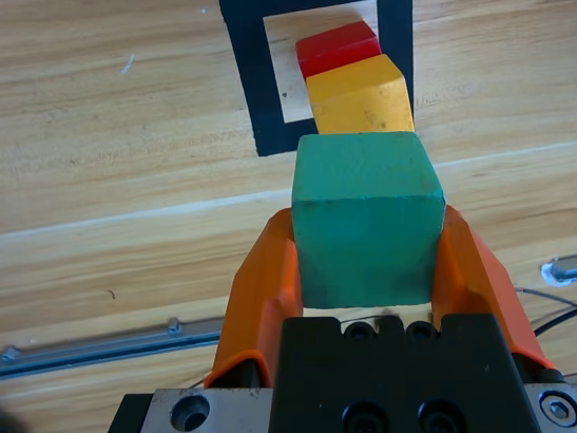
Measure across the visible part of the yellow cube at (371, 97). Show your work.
Actual size ≈ 4.0 cm
Edge pixels: (312, 110), (406, 90)
Size in the image = √((406 − 312)² + (110 − 90)²) = 96 px
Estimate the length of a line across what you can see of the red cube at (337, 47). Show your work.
Actual size ≈ 3.8 cm
Edge pixels: (298, 60), (374, 35)
Size in the image = √((374 − 298)² + (60 − 35)²) = 80 px
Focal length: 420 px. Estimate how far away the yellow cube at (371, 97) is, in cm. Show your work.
Distance from the camera = focal length × actual size ÷ size in the image = 420 × 4.0 ÷ 96 = 17.5 cm
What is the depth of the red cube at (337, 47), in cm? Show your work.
Distance from the camera = focal length × actual size ÷ size in the image = 420 × 3.8 ÷ 80 = 19.9 cm
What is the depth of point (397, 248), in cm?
11.5
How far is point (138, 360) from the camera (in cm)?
36.6
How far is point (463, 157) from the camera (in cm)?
28.7
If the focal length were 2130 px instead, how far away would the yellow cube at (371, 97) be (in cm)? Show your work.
Distance from the camera = focal length × actual size ÷ size in the image = 2130 × 4.0 ÷ 96 = 88.8 cm
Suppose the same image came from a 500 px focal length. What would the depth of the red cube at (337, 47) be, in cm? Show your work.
Distance from the camera = focal length × actual size ÷ size in the image = 500 × 3.8 ÷ 80 = 23.8 cm
